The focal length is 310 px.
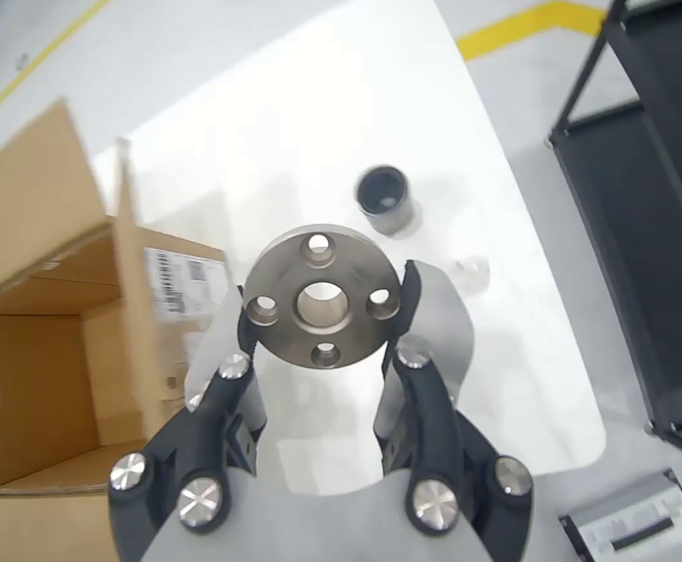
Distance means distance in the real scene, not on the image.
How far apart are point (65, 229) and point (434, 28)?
1.516 ft

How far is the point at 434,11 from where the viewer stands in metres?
0.37

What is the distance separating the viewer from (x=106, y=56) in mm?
1634

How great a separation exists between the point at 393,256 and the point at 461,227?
0.08m

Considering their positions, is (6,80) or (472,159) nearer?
(472,159)

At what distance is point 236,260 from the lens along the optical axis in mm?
419

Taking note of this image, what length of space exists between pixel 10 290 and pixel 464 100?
1.852ft

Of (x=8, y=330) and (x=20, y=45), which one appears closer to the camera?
(x=8, y=330)

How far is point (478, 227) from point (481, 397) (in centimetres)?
17.8

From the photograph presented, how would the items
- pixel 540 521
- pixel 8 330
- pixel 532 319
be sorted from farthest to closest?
1. pixel 540 521
2. pixel 8 330
3. pixel 532 319

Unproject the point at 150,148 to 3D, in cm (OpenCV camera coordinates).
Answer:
(-31.2, -21.7, 48.7)

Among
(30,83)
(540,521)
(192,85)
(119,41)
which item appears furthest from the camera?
(30,83)

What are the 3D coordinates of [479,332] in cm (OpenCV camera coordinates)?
(14.3, 5.5, 32.3)

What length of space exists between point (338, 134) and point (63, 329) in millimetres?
508

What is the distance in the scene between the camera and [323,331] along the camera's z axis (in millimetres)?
113

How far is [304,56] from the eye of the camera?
420mm

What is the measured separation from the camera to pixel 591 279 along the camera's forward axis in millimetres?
806

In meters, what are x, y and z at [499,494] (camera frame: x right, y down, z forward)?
(0.034, 0.046, 0.063)

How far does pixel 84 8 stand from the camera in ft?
5.96

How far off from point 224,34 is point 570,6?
1.34 m

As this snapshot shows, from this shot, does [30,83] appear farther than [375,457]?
Yes

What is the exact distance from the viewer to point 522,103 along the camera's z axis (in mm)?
919

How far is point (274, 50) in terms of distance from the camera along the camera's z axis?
436mm
